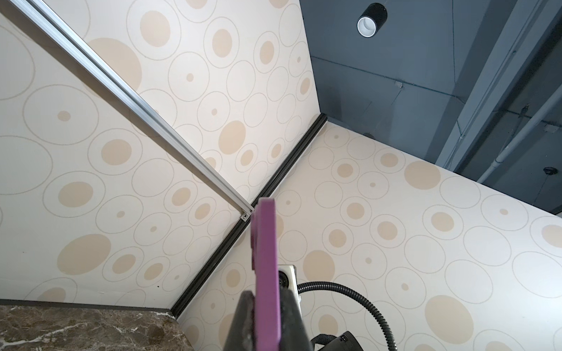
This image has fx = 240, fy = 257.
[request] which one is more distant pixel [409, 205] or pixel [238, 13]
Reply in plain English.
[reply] Pixel [409, 205] is the farther one.
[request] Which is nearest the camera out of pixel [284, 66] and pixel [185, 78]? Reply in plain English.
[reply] The nearer one is pixel [185, 78].
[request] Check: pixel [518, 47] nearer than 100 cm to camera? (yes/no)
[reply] No
